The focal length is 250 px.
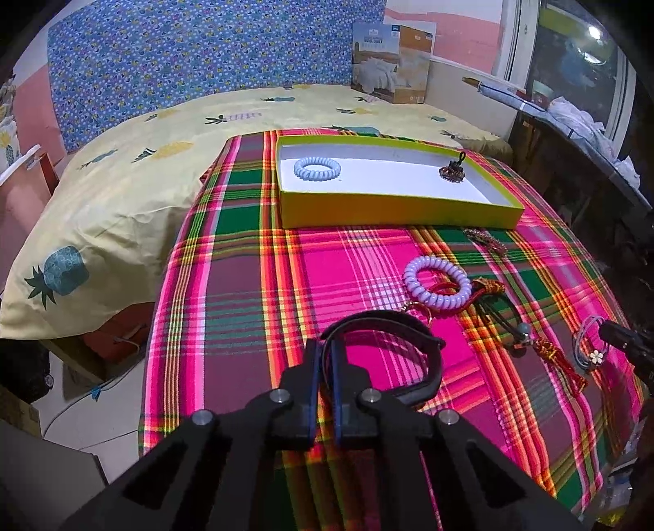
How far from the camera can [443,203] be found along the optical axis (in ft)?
0.656

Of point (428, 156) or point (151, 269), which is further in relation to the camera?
point (151, 269)

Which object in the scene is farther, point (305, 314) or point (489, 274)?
point (489, 274)

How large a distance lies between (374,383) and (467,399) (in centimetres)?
6.0

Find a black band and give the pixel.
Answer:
[425,355]

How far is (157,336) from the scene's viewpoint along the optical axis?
0.417 ft

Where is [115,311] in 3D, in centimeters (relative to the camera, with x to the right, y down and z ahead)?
(-44.4, 6.6, 39.8)

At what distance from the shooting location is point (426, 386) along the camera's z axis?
104 mm

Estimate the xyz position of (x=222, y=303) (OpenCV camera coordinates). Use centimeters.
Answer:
(-6.3, 1.4, 14.8)

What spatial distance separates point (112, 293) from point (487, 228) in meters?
0.618

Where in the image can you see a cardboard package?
(390, 61)

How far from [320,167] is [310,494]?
0.987 ft

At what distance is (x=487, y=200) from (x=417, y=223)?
0.166m

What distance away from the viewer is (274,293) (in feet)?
0.515

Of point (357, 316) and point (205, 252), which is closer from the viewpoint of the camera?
point (357, 316)

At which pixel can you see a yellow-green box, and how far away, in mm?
(392, 210), 201 mm

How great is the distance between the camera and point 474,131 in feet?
2.980

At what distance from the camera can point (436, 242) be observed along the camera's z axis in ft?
0.672

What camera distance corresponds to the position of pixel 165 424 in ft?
0.311

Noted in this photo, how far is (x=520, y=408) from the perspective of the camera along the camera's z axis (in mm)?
110

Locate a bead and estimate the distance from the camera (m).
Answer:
(523, 329), 0.139 m

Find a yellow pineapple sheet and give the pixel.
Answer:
(122, 184)

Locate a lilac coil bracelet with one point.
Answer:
(436, 282)
